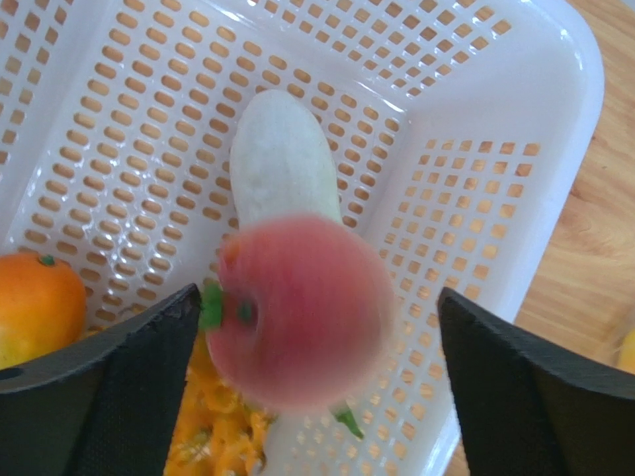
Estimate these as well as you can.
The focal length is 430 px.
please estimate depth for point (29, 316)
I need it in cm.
Approximately 18.9 centimeters.
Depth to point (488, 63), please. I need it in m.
Approximately 0.208 meters.
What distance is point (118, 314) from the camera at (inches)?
Approximately 9.6 inches.
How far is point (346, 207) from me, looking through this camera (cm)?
Approximately 27.0 centimeters.
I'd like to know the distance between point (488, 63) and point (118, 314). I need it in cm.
Approximately 23.8 centimeters.
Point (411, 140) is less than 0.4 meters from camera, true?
Yep.
